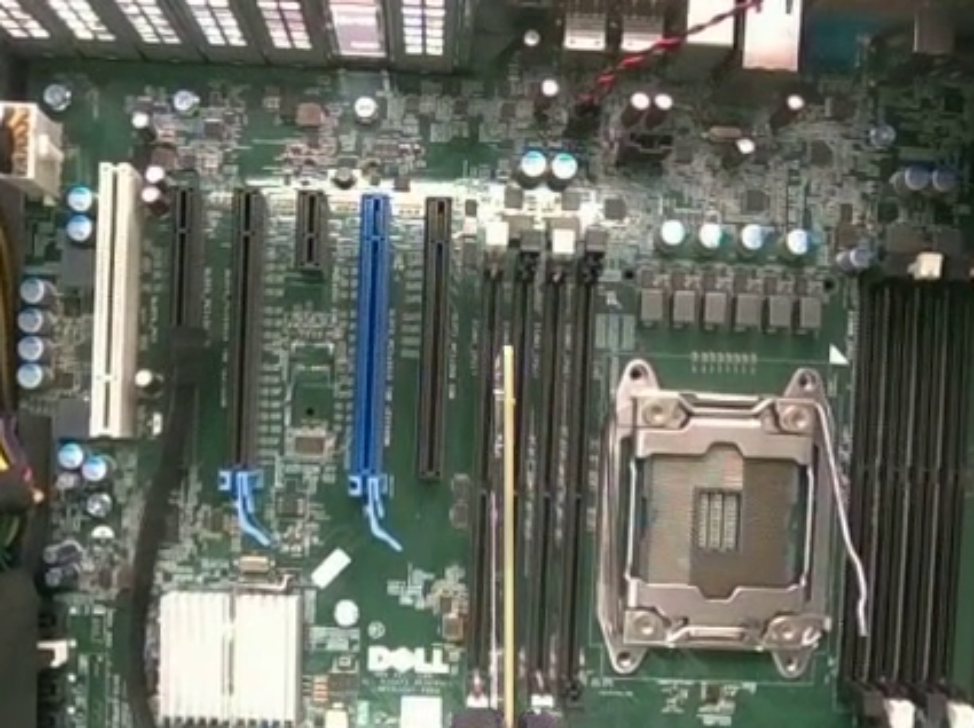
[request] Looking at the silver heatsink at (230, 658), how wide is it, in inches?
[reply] 1.8 inches
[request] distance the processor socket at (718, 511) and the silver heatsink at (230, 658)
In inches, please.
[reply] 6.5 inches
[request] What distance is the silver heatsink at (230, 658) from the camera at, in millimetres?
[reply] 292 millimetres
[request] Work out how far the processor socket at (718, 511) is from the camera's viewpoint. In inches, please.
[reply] 11.7 inches
